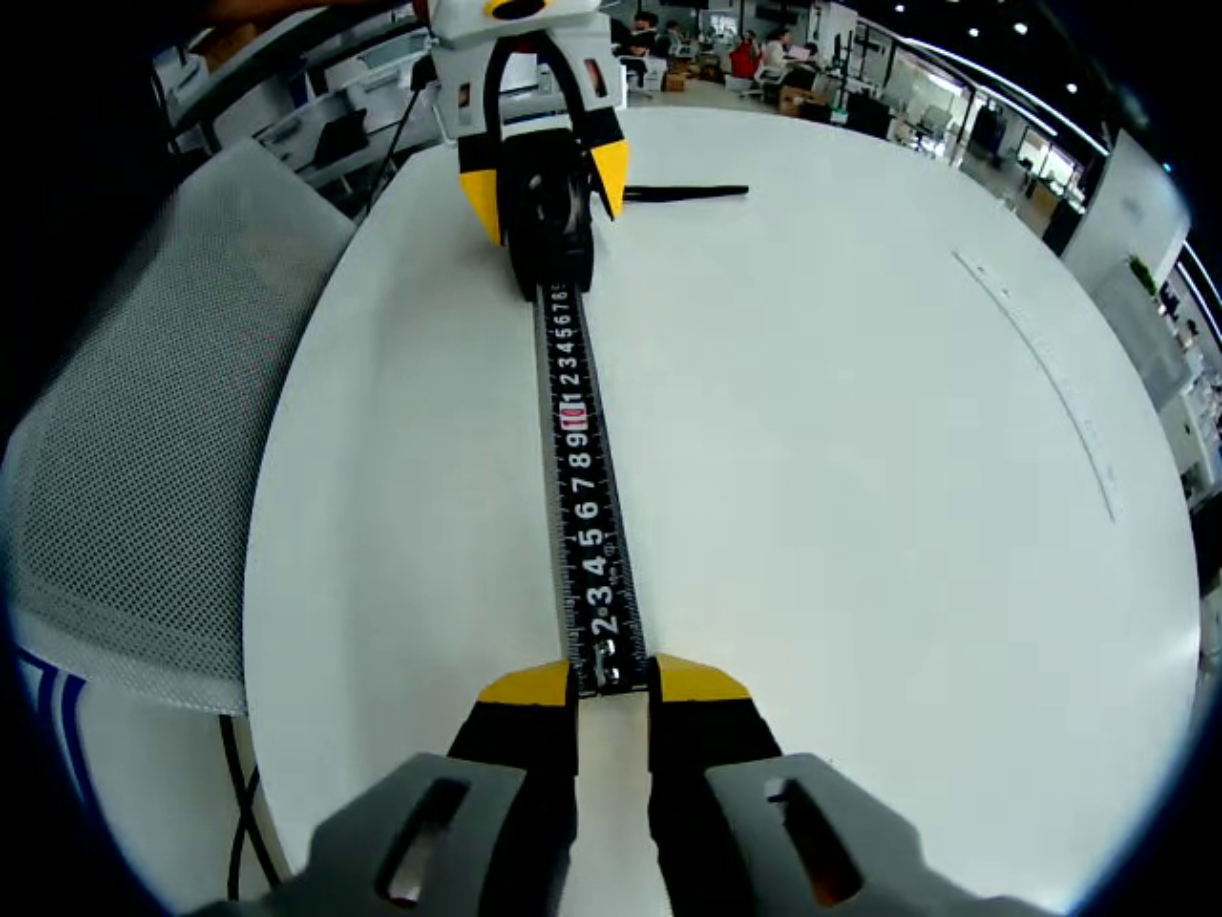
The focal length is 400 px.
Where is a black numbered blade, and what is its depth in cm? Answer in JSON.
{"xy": [608, 658], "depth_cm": 11.6}
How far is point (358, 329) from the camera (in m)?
0.21
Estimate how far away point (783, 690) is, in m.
0.12
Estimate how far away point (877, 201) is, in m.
0.28
